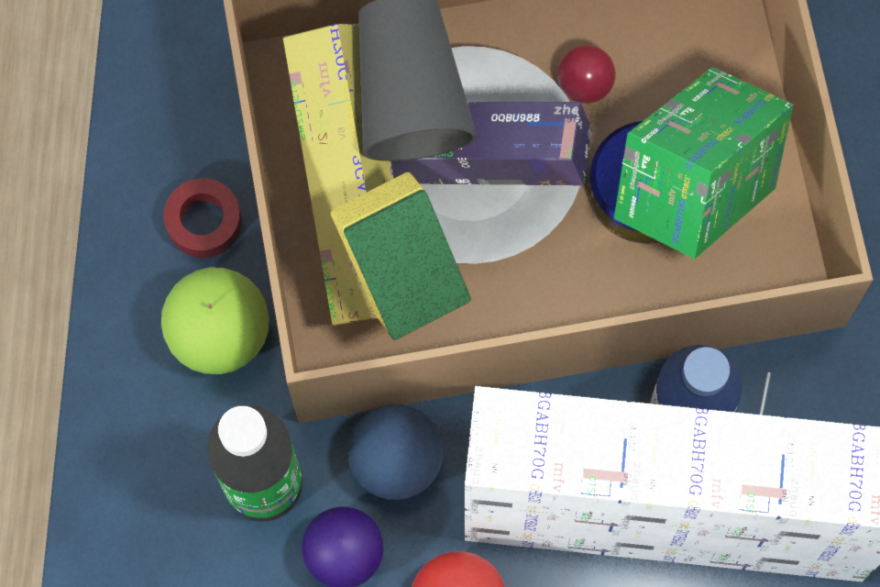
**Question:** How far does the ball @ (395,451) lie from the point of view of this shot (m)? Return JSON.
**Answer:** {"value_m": 1.64}

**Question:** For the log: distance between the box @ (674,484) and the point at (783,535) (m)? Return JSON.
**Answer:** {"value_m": 0.10}

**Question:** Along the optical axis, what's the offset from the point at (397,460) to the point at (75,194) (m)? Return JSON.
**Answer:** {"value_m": 0.89}

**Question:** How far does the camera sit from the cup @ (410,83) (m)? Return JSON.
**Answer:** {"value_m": 1.61}

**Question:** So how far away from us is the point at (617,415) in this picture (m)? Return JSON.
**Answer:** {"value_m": 1.50}

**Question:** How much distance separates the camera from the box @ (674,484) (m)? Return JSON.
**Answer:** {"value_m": 1.49}

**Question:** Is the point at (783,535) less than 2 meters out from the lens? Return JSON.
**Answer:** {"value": true}

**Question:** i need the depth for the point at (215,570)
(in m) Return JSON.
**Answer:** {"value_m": 1.68}

